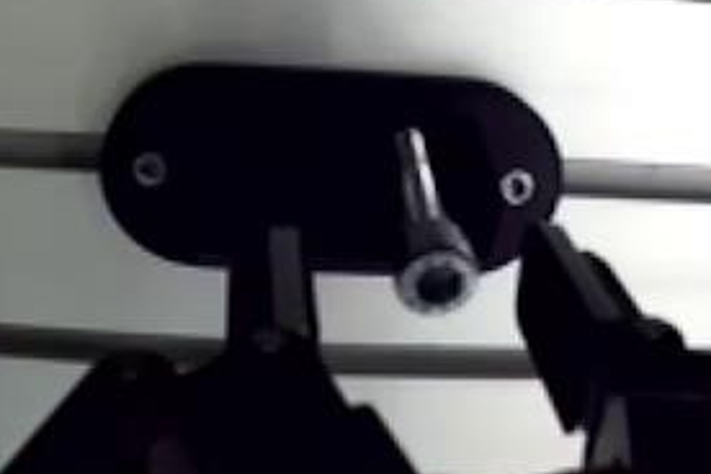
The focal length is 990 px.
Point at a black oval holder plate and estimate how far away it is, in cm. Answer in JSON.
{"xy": [266, 137], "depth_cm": 21.3}
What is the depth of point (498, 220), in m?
0.22
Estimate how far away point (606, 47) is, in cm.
21.9
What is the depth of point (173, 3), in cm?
21.7
